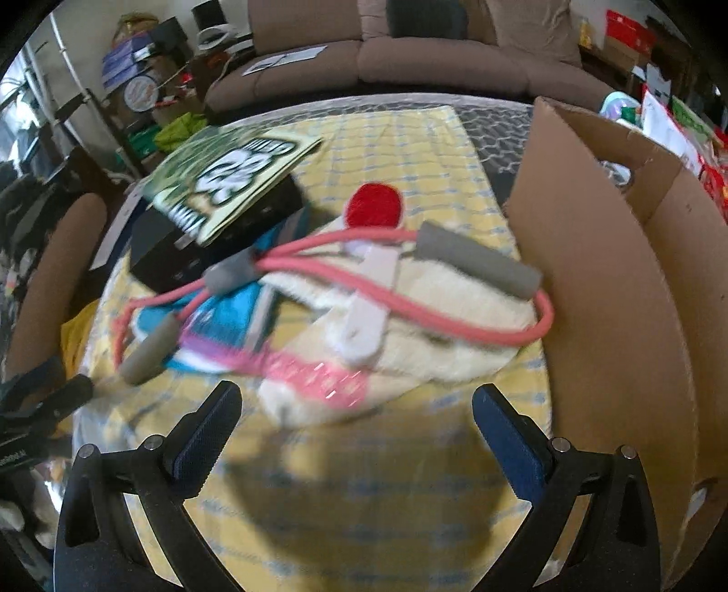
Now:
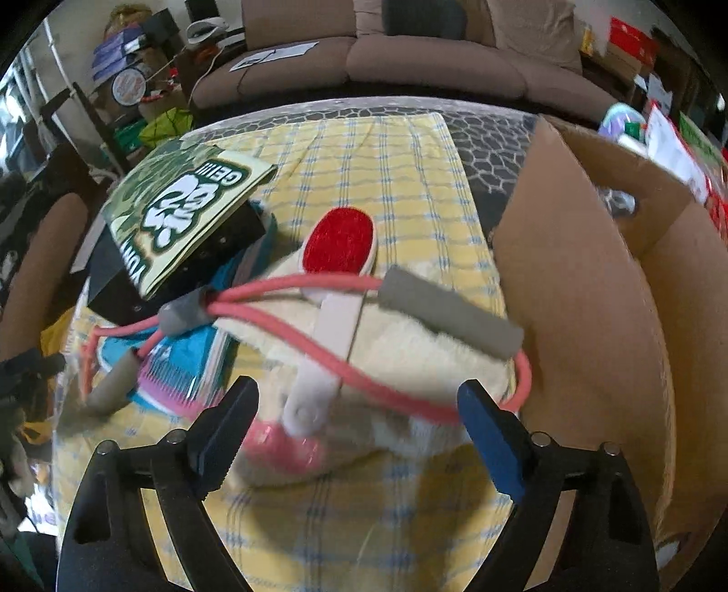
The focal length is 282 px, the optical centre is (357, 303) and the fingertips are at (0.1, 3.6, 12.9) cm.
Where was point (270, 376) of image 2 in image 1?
[314, 326]
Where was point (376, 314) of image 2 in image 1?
[413, 264]
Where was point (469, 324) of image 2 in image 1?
[495, 267]
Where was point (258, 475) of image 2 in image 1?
[309, 412]
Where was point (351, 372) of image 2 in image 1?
[400, 300]
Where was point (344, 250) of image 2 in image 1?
[379, 213]
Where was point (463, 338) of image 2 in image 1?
[491, 280]
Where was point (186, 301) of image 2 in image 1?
[234, 259]
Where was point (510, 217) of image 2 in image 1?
[518, 190]
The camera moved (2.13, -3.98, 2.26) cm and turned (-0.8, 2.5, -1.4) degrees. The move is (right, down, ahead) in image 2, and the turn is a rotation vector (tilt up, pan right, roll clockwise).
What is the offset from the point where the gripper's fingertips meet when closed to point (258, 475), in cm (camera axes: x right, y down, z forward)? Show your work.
In image 1: (309, 412)
Lens distortion: too large to triangulate
Depth ≈ 14.4 cm
Right of the camera ≈ -6.2 cm
Down from the camera ≈ 10.8 cm
Offset = (right, down, depth) - fingertips = (-6.2, 10.8, 14.4) - (0.1, 3.6, 12.9) = (-6.3, 7.2, 1.5) cm
Would the fingertips close on that exact spot? no
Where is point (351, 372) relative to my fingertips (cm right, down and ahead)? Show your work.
In image 1: (400, 300)
Lens distortion: small
Without the rotation = (400, 300) rotated by (0.8, -2.5, 1.4) degrees = (388, 297)
Parallax in y = 297 - 372 = -75 px
Pixels from centre = 297 - 303 = -6 px
Depth = (focal length × move down - pixels from centre × move ahead) / parallax = (282 × (-3.98) - (-6) × 2.26) / (-75) = (-1122.36 - (-13.56)) / (-75) = -1108.8 / (-75) = 14.8 cm
Right of the camera = (x - centre x) × depth / focal length = (351 - 357) × 14.8 / 282 = -0.3 cm
Down from the camera = (y - centre y) × depth / focal length = (372 - 303) × 14.8 / 282 = 3.6 cm
Offset = (right, down, depth) - fingertips = (-0.3, 3.6, 14.8) - (0.1, 3.6, 12.9) = (-0.4, 0.0, 1.9) cm
Would the fingertips close on that exact spot? no
